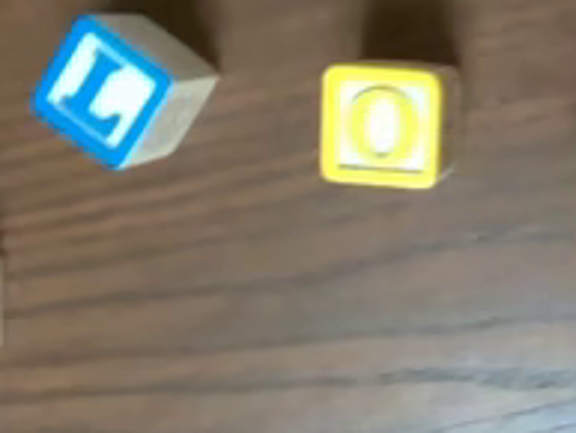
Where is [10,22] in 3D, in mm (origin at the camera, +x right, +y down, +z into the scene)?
(-78, -57, 314)

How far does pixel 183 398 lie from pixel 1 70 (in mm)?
113

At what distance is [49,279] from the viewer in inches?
12.89

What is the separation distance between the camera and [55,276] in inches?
12.85

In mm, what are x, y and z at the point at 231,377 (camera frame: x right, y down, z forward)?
(-16, 50, 313)

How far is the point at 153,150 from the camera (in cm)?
28.9

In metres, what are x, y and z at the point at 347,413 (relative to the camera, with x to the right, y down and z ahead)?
(0.019, 0.061, 0.303)

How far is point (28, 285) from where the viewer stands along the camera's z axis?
330 millimetres

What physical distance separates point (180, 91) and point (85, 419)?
119mm

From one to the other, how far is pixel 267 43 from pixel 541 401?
13.2cm

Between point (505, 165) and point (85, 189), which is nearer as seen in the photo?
point (505, 165)

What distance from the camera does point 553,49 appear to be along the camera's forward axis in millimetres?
261

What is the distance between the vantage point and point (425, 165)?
24.9cm

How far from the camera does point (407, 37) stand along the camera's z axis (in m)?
0.27

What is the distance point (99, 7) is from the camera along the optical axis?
304mm

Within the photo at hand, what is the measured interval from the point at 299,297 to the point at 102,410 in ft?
0.25

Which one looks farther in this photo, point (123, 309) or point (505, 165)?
point (123, 309)

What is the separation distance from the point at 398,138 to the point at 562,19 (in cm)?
5.8

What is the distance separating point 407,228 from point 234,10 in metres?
0.08

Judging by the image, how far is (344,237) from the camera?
29.2cm
